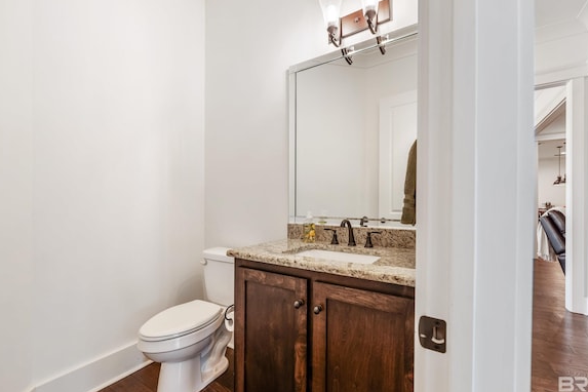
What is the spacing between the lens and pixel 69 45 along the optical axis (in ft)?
5.40

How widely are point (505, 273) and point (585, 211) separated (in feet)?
9.90

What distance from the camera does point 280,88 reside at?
80.4 inches

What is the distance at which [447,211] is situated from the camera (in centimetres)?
47

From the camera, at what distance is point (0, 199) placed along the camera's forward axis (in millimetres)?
1337

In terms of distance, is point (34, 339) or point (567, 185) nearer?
point (34, 339)

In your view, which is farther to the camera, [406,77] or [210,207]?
[210,207]

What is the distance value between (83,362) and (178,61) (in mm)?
2101

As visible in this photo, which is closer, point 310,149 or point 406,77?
point 406,77

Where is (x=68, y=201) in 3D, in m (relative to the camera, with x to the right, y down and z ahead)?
(-1.26, 0.03, 1.64)

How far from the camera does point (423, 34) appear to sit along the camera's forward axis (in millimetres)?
512

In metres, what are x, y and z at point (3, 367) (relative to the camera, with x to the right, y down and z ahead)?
(-1.33, 0.79, 1.33)

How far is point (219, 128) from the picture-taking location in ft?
7.73

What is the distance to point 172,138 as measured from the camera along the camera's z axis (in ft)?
7.21

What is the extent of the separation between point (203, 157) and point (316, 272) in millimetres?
1642

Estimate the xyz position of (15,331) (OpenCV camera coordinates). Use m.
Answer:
(-1.34, 0.66, 1.40)

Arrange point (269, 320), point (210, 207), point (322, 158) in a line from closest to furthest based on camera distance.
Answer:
1. point (269, 320)
2. point (322, 158)
3. point (210, 207)

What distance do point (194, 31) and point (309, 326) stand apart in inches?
93.5

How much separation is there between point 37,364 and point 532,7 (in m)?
2.30

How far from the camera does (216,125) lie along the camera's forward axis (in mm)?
2375

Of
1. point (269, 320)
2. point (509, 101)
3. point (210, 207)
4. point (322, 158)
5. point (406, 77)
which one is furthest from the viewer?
point (210, 207)

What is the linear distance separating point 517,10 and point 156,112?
6.99 ft

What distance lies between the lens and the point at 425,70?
504 mm
